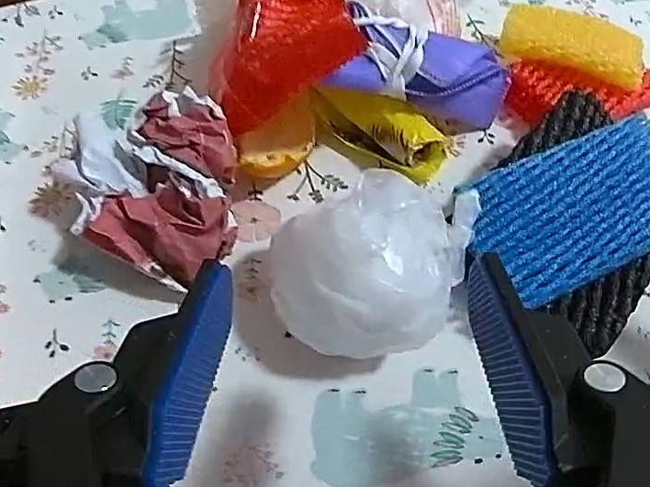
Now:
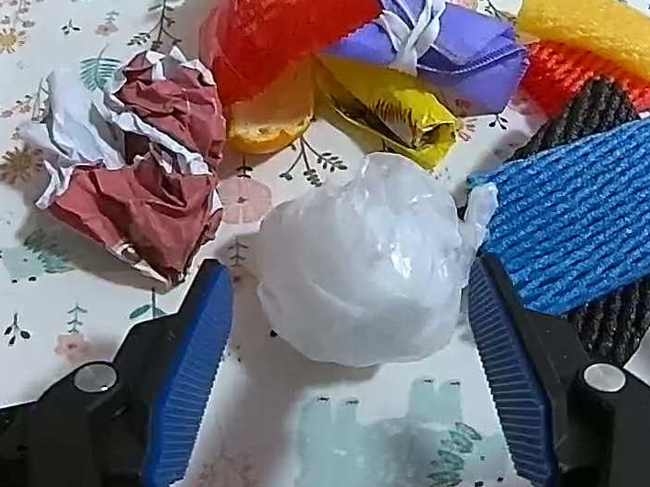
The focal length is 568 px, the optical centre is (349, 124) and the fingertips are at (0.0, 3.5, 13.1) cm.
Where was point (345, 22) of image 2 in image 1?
[337, 56]
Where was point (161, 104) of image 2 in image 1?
[178, 137]
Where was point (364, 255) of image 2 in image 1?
[361, 257]
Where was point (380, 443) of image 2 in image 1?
[387, 428]
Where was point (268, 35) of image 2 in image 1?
[269, 71]
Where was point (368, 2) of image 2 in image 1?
[357, 37]
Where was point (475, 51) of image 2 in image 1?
[458, 74]
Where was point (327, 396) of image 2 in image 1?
[337, 387]
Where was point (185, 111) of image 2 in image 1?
[200, 142]
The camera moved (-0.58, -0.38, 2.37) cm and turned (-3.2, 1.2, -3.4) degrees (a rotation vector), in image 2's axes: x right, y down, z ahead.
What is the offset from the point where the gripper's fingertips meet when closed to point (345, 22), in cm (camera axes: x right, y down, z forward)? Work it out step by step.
Same point in image 1: (337, 56)
Lens distortion: small
Without the rotation = (337, 56) rotated by (3.2, -1.2, 3.4) degrees = (330, 23)
Shift in x = 330 - 345 = -15 px
Pixels from centre = 330 - 349 = -19 px
Depth = (focal length × move right - pixels from centre × move ahead) / shift = (568 × (-0.58) - (-19) × 2.37) / (-15) = (-329.44 - (-45.03)) / (-15) = -284.41 / (-15) = 19.0 cm
Right of the camera = (x - centre x) × depth / focal length = (345 - 349) × 19.0 / 568 = -0.1 cm
Down from the camera = (y - centre y) × depth / focal length = (22 - 124) × 19.0 / 568 = -3.4 cm
From the fingertips = (right, down, depth) - fingertips = (-0.1, -3.4, 19.0) - (0.0, 3.5, 13.1) = (-0.1, -6.9, 5.9) cm
Would closing now pinch that exact spot? no
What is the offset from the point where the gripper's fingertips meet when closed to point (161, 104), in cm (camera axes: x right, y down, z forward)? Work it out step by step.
Same point in image 1: (178, 137)
Lens distortion: small
Without the rotation = (178, 137) rotated by (3.2, -1.2, 3.4) degrees = (165, 95)
Shift in y = 95 - 104 = -9 px, too small to triangulate
Depth ≈ 18.5 cm
Right of the camera ≈ -6.4 cm
Down from the camera ≈ -0.7 cm
From the fingertips = (right, down, depth) - fingertips = (-6.4, -0.7, 18.5) - (0.0, 3.5, 13.1) = (-6.4, -4.2, 5.4) cm
Would closing now pinch that exact spot? no
